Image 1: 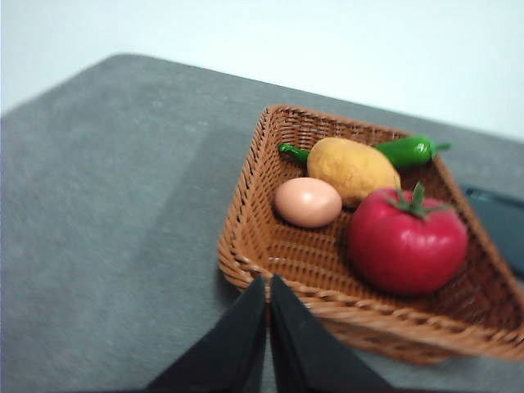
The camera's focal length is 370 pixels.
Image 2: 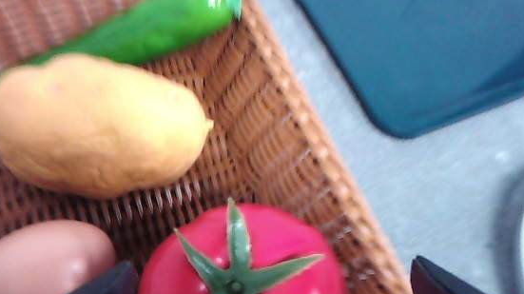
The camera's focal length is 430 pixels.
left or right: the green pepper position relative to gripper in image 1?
right

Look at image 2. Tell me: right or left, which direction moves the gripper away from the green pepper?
right

